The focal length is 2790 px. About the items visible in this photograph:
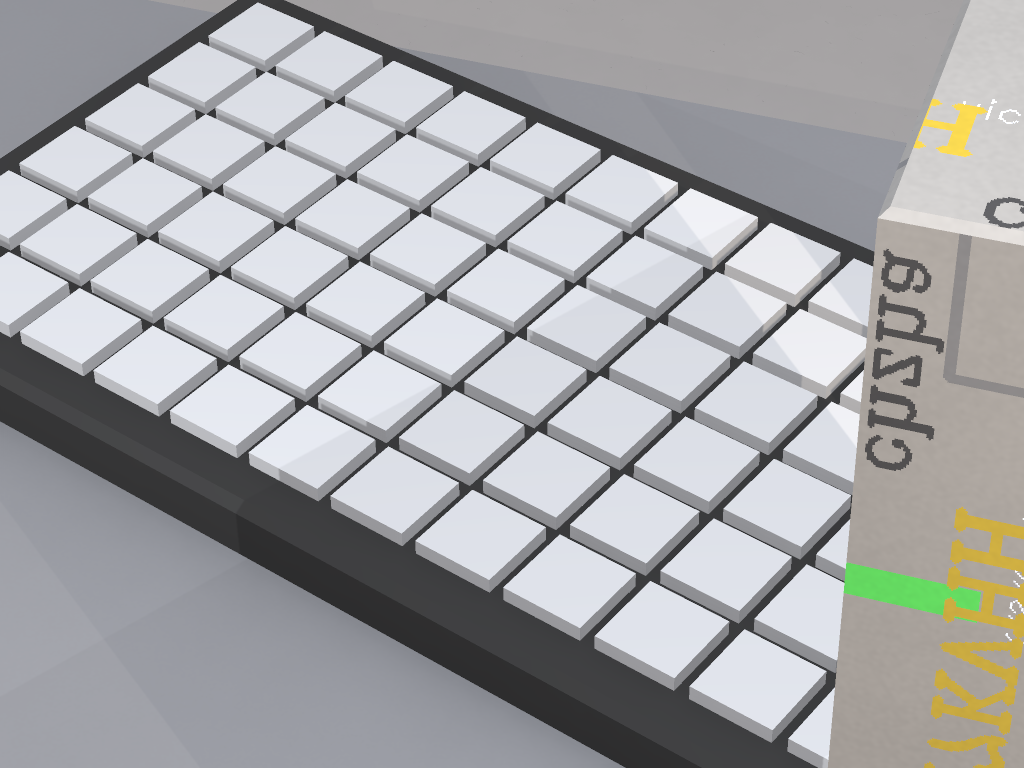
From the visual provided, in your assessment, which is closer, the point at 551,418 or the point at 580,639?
the point at 580,639

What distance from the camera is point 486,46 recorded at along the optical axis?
86.31 inches

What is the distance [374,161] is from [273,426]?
0.08m

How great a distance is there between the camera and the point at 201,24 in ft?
1.99

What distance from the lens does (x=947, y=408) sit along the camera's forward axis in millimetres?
235

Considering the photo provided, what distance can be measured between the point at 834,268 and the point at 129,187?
0.462 feet

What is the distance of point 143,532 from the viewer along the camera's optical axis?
0.51 m

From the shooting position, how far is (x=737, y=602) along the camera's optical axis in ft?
1.53

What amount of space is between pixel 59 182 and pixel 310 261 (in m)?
0.06

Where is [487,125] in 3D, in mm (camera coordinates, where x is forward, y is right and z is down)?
(570, -5, -53)

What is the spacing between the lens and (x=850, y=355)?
51.3 cm

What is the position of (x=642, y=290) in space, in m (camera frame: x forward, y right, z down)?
(0.529, 0.025, -0.018)

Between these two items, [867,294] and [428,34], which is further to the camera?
[428,34]

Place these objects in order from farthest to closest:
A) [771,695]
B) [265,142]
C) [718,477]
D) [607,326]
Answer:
[265,142], [607,326], [718,477], [771,695]

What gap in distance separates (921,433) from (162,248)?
12.66 inches

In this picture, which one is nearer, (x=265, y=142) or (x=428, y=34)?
(x=265, y=142)

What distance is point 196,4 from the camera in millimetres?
2243

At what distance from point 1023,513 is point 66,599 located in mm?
282

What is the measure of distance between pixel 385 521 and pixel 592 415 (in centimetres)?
4.5

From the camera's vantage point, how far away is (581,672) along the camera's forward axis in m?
0.46

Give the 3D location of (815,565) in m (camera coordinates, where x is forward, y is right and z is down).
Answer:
(0.476, 0.052, 0.031)

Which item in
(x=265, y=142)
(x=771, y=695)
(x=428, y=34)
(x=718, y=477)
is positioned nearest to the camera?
(x=771, y=695)

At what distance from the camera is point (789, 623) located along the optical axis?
0.46 metres
